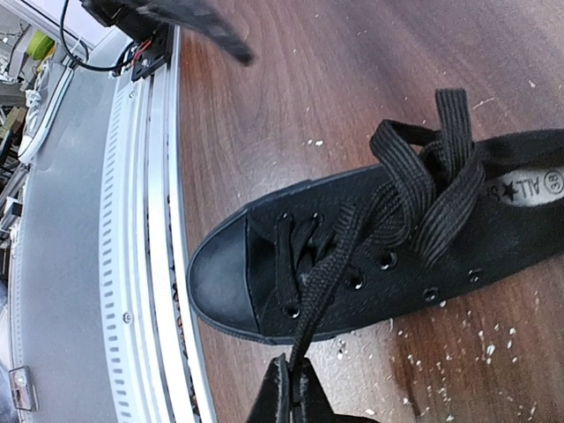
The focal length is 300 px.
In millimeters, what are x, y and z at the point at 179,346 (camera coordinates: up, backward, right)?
(-108, -208, -84)

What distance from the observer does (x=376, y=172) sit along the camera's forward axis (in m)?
0.14

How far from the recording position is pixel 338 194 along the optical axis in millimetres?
150

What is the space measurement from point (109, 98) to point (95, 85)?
0.11m

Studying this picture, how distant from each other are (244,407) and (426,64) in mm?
273

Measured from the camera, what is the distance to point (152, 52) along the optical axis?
1.127ft

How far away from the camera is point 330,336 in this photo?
0.470ft

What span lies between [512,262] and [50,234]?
53.0 centimetres

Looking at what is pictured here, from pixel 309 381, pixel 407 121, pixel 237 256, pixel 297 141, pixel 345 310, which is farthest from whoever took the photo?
pixel 297 141

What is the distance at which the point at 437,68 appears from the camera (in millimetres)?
178

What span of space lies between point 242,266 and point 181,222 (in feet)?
0.38

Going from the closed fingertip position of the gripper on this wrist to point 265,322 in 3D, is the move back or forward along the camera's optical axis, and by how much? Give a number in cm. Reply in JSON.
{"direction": "forward", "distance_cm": 4.6}

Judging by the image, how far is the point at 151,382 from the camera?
0.21m

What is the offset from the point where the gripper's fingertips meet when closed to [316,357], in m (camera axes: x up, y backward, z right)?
(-0.034, -0.072, 0.017)

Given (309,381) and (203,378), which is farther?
(203,378)

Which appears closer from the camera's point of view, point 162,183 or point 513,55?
point 513,55

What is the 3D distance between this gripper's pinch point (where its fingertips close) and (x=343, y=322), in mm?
43

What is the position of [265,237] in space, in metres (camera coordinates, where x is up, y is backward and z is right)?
(-0.014, -0.151, -0.010)

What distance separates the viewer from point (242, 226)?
161 mm

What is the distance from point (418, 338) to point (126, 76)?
47.4 centimetres

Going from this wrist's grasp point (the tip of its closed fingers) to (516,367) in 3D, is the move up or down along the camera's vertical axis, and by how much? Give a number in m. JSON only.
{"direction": "down", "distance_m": 0.030}

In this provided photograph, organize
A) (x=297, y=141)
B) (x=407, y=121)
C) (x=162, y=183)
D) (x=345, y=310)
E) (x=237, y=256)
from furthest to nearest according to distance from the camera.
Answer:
1. (x=162, y=183)
2. (x=297, y=141)
3. (x=407, y=121)
4. (x=237, y=256)
5. (x=345, y=310)

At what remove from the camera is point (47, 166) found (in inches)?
17.83

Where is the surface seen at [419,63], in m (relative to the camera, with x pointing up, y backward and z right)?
(0.107, -0.185, 0.097)

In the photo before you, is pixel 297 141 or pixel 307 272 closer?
pixel 307 272

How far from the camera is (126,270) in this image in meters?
0.25

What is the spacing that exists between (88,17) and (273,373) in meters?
0.74
